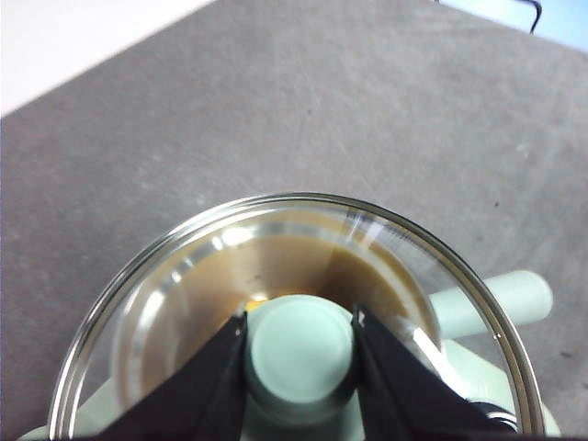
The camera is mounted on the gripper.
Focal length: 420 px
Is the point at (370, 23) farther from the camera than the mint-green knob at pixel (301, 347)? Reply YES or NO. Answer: YES
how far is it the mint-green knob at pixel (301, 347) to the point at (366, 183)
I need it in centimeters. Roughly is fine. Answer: Looks like 37 cm.
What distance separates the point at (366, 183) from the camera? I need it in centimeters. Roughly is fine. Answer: Roughly 46 cm.
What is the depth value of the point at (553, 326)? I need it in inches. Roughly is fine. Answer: Approximately 14 in.
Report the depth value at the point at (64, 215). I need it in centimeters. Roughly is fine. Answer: Looks like 42 cm.
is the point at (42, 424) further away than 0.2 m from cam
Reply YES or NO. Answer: YES
